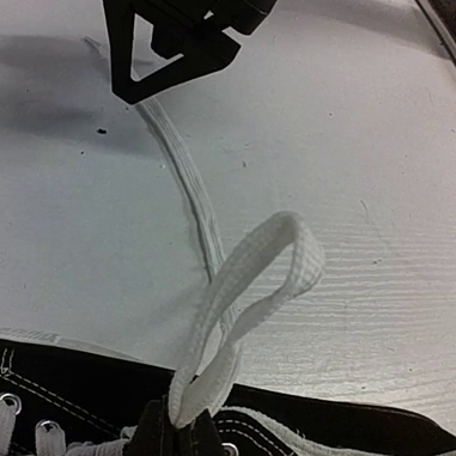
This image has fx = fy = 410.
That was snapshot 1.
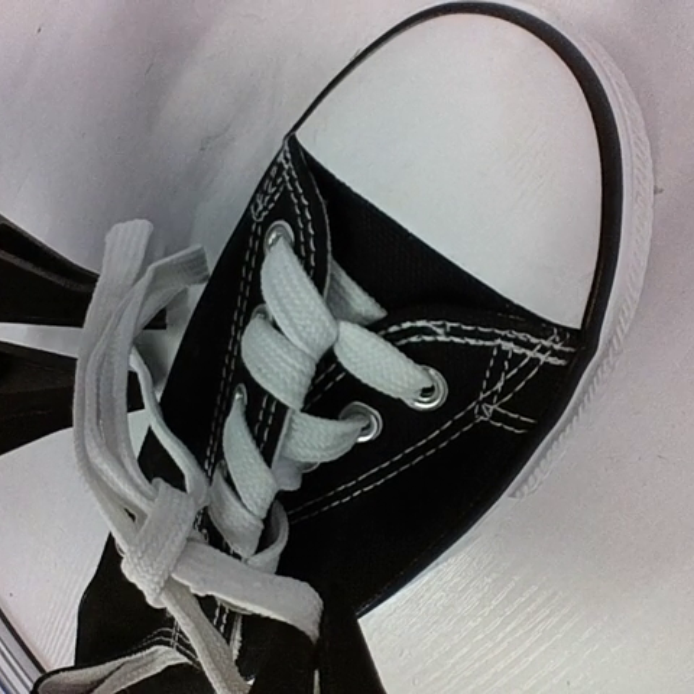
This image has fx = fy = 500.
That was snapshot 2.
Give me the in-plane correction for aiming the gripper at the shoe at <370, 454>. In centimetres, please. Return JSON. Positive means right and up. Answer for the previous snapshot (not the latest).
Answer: {"right_cm": 6.5, "up_cm": -3.7}
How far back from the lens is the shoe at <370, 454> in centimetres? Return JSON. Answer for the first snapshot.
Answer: {"answer_cm": 11.2}
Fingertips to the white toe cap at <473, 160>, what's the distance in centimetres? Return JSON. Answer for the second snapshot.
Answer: {"answer_cm": 8.8}
